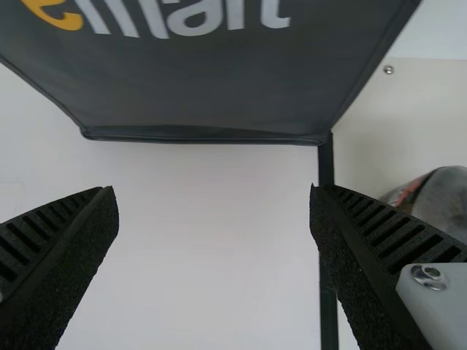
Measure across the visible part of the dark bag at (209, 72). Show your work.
Actual size ≈ 28.8 cm
Opposite edges: (14, 72), (372, 72)
Size in pixels = 372 − 14 = 358 px
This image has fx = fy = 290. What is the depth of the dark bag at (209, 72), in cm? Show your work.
Distance from the camera = focal length × actual size ÷ size in pixels = 290 × 28.8 ÷ 358 = 23.3 cm
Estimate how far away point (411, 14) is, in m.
0.16
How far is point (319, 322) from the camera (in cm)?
28.7
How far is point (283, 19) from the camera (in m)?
0.16
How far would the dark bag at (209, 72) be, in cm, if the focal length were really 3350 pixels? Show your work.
Distance from the camera = focal length × actual size ÷ size in pixels = 3350 × 28.8 ÷ 358 = 269.5 cm
